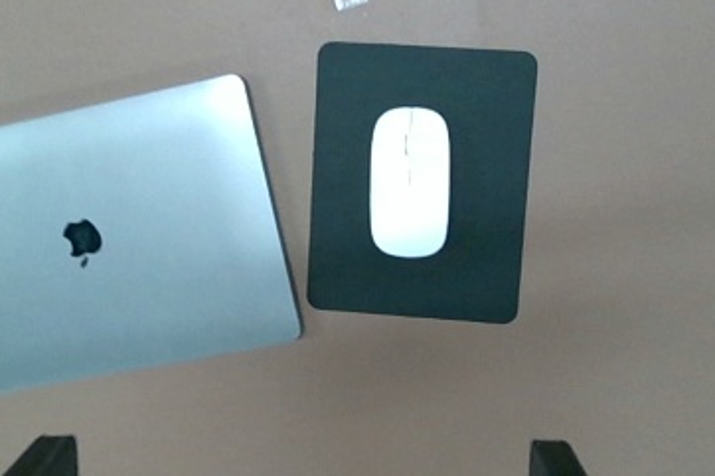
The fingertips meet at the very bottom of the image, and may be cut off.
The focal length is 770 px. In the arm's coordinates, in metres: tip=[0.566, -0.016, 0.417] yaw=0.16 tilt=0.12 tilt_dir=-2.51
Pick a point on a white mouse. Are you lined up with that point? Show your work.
White mouse: pixel (407, 182)
Spot straight below the gripper: (401, 169)
Offset right in the image ≈ 0.004 m
Offset up in the image ≈ -0.010 m
Image right, in the arm's axes = (cos(yaw), sin(yaw)) = (cos(0.16), sin(0.16)) = (0.987, 0.159)
Image up, in the arm's axes = (-sin(yaw), cos(yaw)) = (-0.159, 0.987)
Move = offset right × image right + offset up × image up = 0.004 × (0.987, 0.159) + (-0.010) × (-0.159, 0.987) = (0.006, -0.009) m
Target = tip + move = (0.566, -0.016) + (0.006, -0.009) = (0.572, -0.025) m
Length of the move = √(0.006² + (-0.009)²) = 0.011 m
Lined up (within 0.02 m)? 0.011 < 0.02, so yes
